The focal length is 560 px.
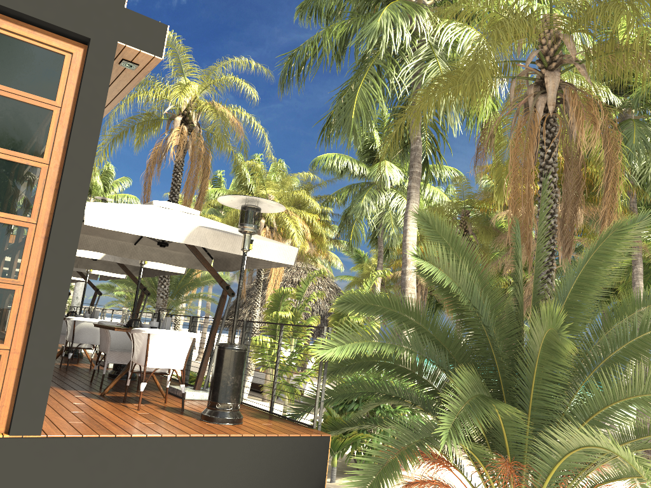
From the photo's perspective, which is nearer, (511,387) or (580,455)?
(580,455)

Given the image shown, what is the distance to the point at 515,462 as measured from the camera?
20.4ft

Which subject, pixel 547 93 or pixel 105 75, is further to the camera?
pixel 547 93

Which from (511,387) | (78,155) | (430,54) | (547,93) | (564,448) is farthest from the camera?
(430,54)

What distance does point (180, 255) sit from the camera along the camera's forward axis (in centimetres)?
821

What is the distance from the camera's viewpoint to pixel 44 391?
394 cm

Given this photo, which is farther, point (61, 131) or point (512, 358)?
point (512, 358)

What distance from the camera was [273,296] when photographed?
49.4 ft

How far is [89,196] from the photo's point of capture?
4922 centimetres

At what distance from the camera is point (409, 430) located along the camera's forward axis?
521 centimetres

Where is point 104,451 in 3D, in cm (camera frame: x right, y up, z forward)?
(-162, -160, 414)

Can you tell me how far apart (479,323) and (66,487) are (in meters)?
4.48

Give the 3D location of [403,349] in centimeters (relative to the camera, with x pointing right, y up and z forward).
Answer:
(81, -121, 587)

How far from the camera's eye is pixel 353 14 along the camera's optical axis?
58.6 ft

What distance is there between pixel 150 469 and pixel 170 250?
13.8ft

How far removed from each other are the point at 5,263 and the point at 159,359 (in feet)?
6.70

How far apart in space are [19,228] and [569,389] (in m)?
5.48

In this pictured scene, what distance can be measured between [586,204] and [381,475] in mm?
15650

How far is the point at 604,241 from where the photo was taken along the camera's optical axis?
5.29 meters

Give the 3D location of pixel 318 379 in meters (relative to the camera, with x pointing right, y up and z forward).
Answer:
(-0.07, -1.44, 5.58)

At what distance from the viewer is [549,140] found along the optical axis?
29.4 feet

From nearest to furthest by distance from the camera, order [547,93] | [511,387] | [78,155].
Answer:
[78,155] → [511,387] → [547,93]

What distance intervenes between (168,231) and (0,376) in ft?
7.12
